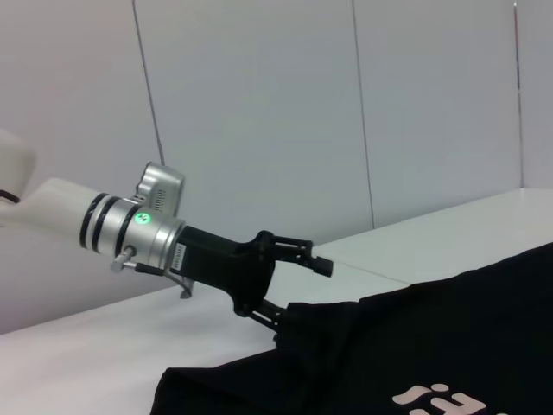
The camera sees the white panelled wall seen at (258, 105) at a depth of 35.5 inches.
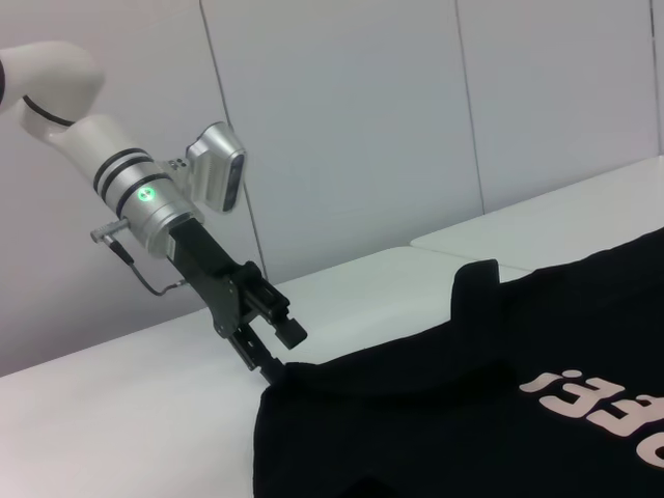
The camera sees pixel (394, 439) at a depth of 17.2 inches.
